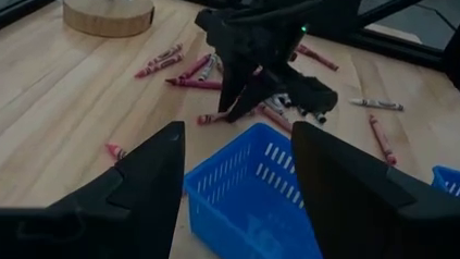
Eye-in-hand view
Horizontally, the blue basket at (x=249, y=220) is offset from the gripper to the right.
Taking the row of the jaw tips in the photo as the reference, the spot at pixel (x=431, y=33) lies above it.
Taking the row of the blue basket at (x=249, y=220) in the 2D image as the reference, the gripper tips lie above it.
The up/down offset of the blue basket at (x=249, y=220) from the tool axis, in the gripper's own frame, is 16 centimeters down.
